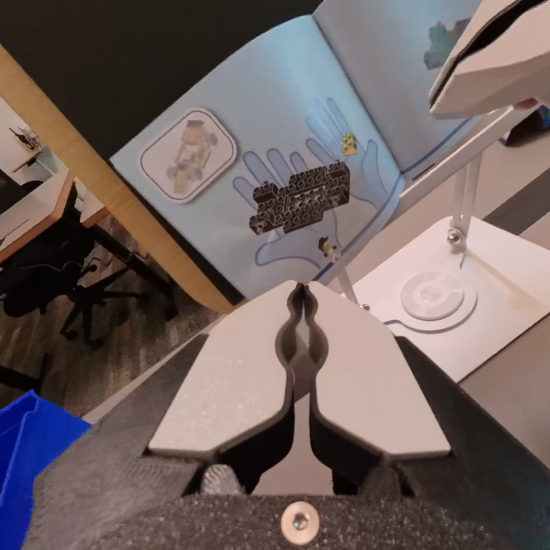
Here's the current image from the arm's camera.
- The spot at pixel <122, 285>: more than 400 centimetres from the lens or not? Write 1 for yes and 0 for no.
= 0
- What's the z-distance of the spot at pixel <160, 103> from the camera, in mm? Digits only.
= 173
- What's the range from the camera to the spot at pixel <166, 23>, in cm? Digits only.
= 16.9
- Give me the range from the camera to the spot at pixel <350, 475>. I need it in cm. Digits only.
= 6.6
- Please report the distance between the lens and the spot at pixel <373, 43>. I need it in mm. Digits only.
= 182
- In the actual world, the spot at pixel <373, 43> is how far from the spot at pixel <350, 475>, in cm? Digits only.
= 21.1
